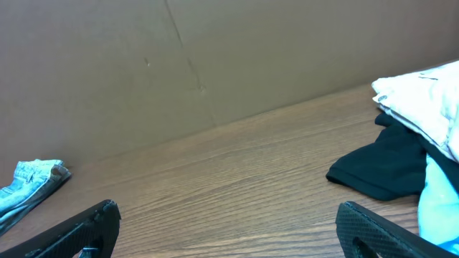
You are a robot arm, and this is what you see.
how far is the black garment near (381, 169) off the gripper centerline, left or right?
20.4cm to the right
How far does the camera sit from the black garment near (381, 169)?
30.7cm
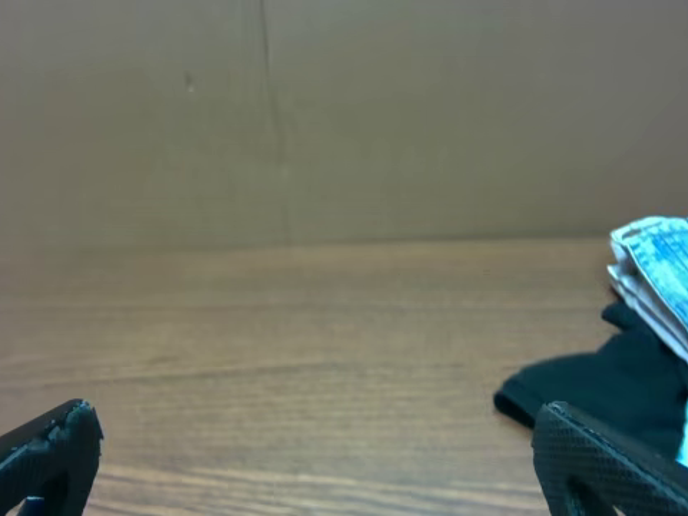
how far is the black garment near (629, 381) off the gripper centerline, left or right?
22.6cm to the right
How far does the camera sit from the black garment near (629, 381)?
33.3cm
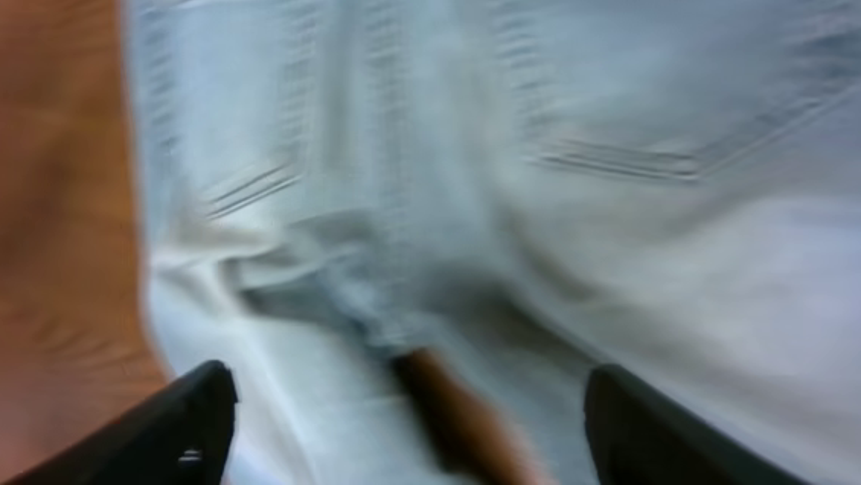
how far is the denim near (520, 150) off the gripper centerline, left or right?
5.3cm to the right
How far does the camera sit from the denim near (520, 150)?
23.7cm
